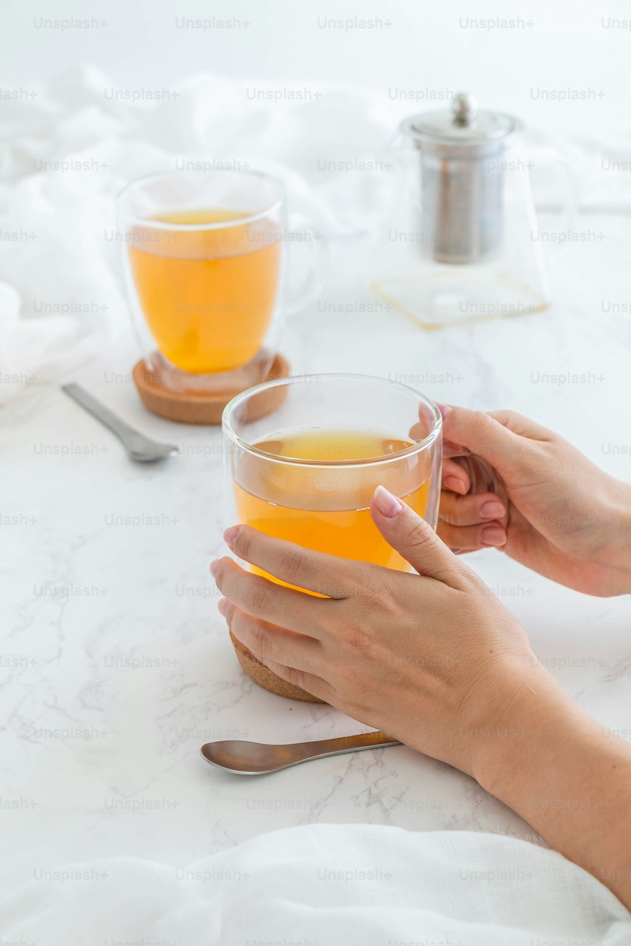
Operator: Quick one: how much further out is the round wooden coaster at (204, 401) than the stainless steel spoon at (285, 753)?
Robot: 23.7 centimetres
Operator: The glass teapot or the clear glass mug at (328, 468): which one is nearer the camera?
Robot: the clear glass mug
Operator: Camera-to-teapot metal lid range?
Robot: 92.4 centimetres
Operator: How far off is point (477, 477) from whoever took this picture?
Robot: 69.7 centimetres
